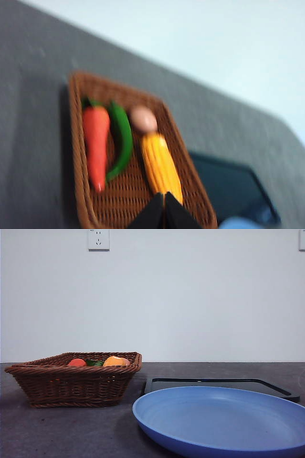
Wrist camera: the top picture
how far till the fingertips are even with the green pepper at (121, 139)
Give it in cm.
28.2 cm.
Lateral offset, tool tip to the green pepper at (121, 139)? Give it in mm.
Left 70 mm.
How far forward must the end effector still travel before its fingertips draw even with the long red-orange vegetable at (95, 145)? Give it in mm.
233 mm.
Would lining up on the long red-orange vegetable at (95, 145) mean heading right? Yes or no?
No.
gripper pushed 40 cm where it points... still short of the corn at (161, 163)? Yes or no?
No.
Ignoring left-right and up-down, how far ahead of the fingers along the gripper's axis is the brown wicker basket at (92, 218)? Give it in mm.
111 mm.
